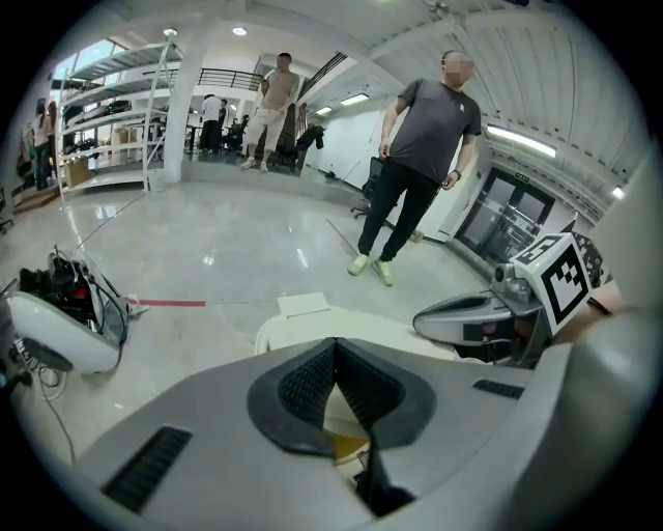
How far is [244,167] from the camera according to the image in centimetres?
201.0

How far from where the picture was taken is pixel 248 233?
1134 millimetres

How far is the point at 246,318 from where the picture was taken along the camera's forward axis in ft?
2.013

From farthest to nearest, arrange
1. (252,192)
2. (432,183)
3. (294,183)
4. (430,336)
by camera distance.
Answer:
(294,183) > (252,192) > (432,183) > (430,336)

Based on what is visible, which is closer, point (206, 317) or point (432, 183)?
point (206, 317)

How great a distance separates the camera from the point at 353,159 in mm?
3669

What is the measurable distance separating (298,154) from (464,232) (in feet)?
15.136

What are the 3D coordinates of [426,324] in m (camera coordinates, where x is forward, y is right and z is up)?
(0.150, 0.103, -0.065)

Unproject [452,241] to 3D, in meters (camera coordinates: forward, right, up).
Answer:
(3.665, 3.320, 0.649)

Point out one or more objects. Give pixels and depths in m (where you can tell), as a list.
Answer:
- bin (301, 331)
- grey shirt (427, 134): 0.752 m

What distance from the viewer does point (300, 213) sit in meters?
1.867

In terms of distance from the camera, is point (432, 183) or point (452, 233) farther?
point (452, 233)

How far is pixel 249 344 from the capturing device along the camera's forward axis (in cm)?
53.4

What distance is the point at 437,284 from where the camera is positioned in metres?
1.566

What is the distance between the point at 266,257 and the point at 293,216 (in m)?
0.885

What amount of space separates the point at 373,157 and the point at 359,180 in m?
1.367

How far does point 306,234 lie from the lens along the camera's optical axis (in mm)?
1436

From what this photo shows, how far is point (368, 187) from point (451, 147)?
5.371ft
